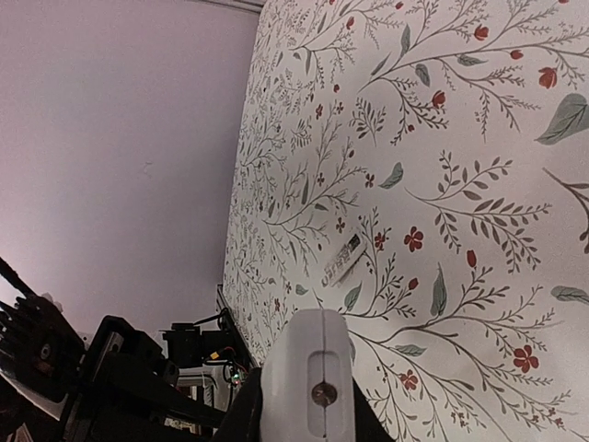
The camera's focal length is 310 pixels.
Which has the lower depth value, pixel (354, 107) or pixel (563, 280)? Answer: pixel (563, 280)
Tell me how far it is between pixel (493, 226) and the remote at pixel (344, 261). Give it in cm. Roughly is fine. Number only. Answer: 14
Tell me the distance from the viewpoint to the remote at pixel (344, 261). Give it in cm. Roughly is fine. Number only. Answer: 27
Depth check: which is nearer the camera, pixel (100, 199) or pixel (412, 245)? Answer: pixel (412, 245)
What depth does the camera see pixel (260, 396) at, in cm? Roughly is fine. Number only. Answer: 8
If you stretched a string from pixel (316, 354) straight to pixel (100, 199), how long would it be, in cm? Roughly is fine. Number only. Answer: 74
Work out how far pixel (260, 396) is from pixel (412, 245). Give it in cm. Roughly is fine. Number only. Answer: 15
